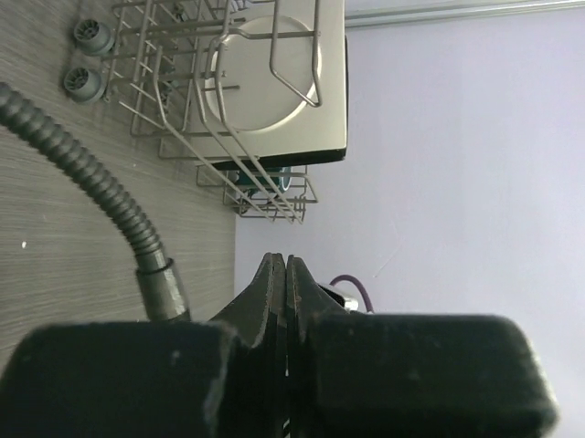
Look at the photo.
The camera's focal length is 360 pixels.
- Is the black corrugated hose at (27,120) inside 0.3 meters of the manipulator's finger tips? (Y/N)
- Y
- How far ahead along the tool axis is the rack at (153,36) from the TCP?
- Roughly 263 millimeters
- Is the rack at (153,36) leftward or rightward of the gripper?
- Left
